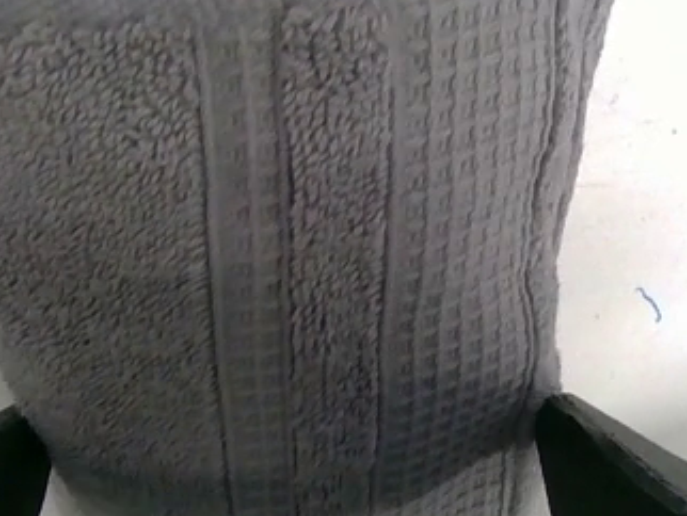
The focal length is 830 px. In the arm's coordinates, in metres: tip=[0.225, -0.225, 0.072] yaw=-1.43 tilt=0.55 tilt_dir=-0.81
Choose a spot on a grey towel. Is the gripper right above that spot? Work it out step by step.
Grey towel: pixel (235, 118)
Spot straight below the gripper: (296, 406)
Error right in the image ≈ -0.014 m
Error up in the image ≈ 0.063 m
Image right, in the arm's axes = (cos(yaw), sin(yaw)) = (cos(-1.43), sin(-1.43)) = (0.140, -0.990)
Image up, in the arm's axes = (-sin(yaw), cos(yaw)) = (0.990, 0.140)
Move = error right × image right + error up × image up = -0.014 × (0.140, -0.990) + 0.063 × (0.990, 0.140) = (0.060, 0.023) m
New position = tip + move = (0.225, -0.225) + (0.060, 0.023) = (0.285, -0.202) m
Length of the move = √(0.060² + 0.023²) = 0.064 m
Lined up (within 0.02 m)? 0.064 ≥ 0.02, so no
